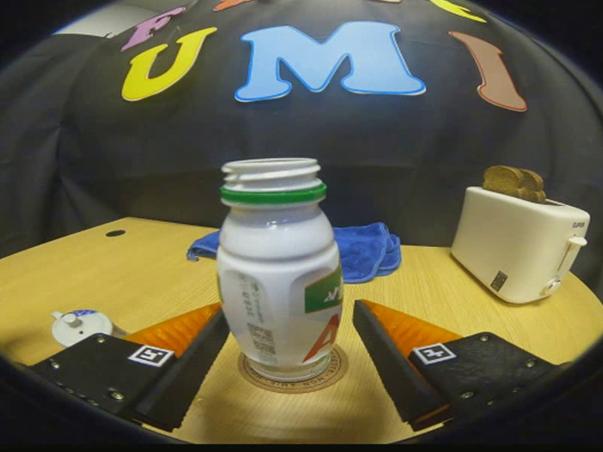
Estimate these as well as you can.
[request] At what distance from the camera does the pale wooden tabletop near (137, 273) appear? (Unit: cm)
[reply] 30.5 centimeters
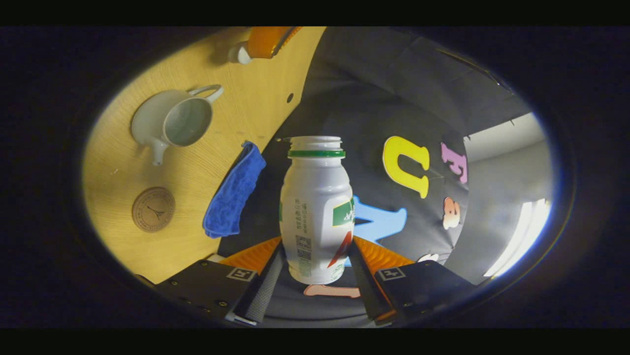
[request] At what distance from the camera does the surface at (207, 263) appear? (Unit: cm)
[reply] 7.6 centimeters
